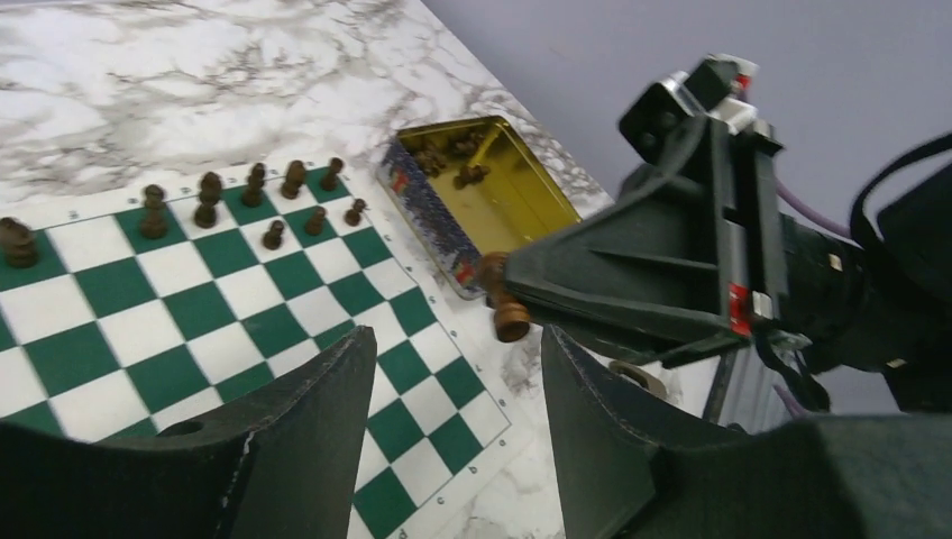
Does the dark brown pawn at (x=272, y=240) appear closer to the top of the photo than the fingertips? Yes.
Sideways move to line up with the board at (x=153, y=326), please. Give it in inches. Measured left/right from the fingertips, the board sits 8.3in left.
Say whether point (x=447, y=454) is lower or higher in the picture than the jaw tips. Point (x=447, y=454) is lower in the picture.
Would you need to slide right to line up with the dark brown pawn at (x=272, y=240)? no
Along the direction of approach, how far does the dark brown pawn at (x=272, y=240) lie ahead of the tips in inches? Projected onto the approach axis, the distance from the fingertips to the dark brown pawn at (x=272, y=240) comes to 7.5in.
